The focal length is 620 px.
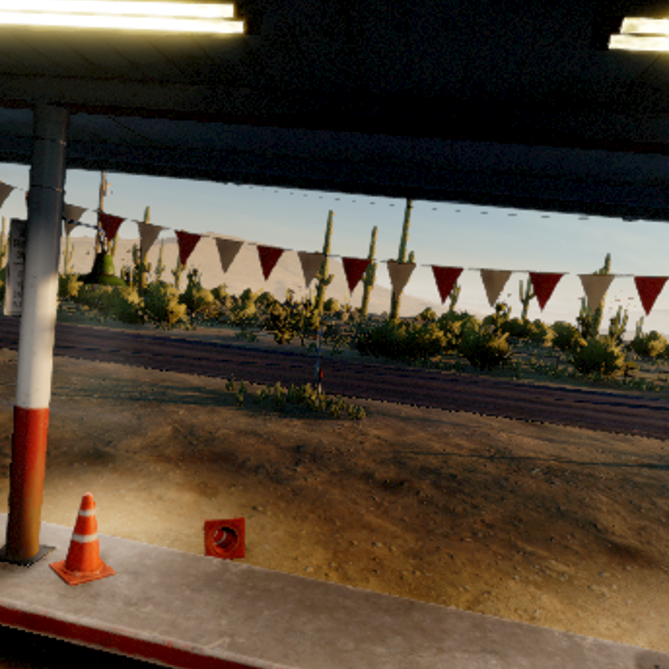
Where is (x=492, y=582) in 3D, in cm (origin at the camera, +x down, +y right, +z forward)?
(264, 166, 657)

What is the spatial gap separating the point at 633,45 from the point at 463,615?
453 centimetres

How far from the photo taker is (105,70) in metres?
4.70

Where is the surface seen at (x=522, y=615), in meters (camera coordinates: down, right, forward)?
(2.74, 1.80, 6.01)

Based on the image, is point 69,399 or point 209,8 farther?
point 69,399

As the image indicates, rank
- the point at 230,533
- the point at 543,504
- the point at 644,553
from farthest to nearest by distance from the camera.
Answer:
the point at 543,504, the point at 644,553, the point at 230,533

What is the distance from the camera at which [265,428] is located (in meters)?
11.5

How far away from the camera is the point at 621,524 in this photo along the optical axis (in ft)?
28.7

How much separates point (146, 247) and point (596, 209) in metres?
4.99

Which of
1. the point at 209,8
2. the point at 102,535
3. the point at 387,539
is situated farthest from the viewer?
the point at 387,539

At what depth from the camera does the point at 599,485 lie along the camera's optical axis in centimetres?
1037

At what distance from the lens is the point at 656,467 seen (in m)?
12.0

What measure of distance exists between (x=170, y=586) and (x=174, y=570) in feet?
0.96

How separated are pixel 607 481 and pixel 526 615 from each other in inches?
212

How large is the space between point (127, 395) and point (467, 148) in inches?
374

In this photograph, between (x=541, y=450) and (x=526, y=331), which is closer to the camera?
(x=541, y=450)

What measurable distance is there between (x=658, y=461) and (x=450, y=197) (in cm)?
857

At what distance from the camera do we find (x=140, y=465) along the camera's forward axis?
854cm

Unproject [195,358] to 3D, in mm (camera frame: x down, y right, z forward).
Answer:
(823, -4418, 19290)

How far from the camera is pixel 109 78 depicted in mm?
4877

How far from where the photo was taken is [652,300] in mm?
6591

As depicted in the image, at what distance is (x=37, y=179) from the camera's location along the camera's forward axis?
5013 millimetres

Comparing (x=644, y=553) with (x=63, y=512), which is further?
(x=644, y=553)
